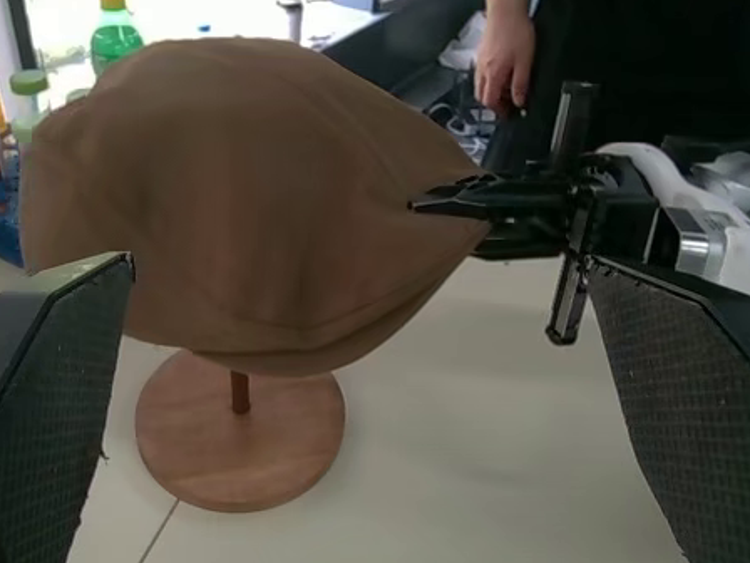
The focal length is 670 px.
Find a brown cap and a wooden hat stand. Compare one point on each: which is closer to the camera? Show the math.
Brown cap: pixel (253, 171), depth ≈ 27.0 cm
Wooden hat stand: pixel (235, 441), depth ≈ 41.9 cm
Depths: 27.0 < 41.9
Answer: brown cap
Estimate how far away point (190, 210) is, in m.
0.27
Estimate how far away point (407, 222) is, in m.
0.28
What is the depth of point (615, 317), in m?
0.10
